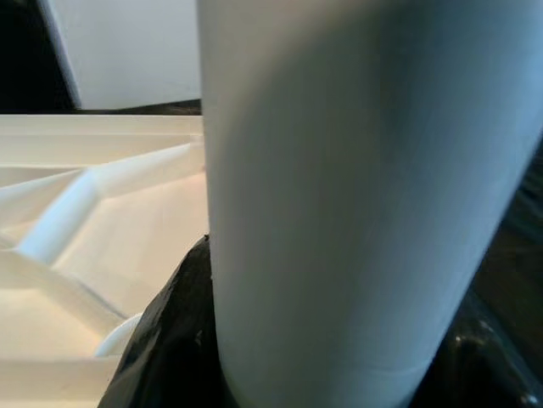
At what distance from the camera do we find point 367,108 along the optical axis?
0.04 meters

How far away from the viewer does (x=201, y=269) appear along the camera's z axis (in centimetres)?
6.6

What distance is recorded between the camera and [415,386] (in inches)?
2.29

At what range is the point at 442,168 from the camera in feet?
0.15

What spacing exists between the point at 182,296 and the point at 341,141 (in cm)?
4.0

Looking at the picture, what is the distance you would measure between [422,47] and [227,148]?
0.03 metres

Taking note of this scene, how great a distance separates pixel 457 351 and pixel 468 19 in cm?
5.0

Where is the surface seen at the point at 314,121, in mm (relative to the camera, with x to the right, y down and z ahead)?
(5, -10, 43)

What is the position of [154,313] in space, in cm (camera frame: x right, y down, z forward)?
(-2.1, 2.0, 6.0)

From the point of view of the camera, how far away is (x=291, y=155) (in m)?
0.04

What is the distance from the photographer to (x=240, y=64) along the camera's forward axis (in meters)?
0.04

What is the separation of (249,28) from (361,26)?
0.045 feet

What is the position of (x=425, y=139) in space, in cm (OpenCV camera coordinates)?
(1.9, -0.7, 4.3)

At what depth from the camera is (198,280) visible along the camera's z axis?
6.4 centimetres

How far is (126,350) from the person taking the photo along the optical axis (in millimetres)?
58

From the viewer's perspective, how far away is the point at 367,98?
1.62 inches
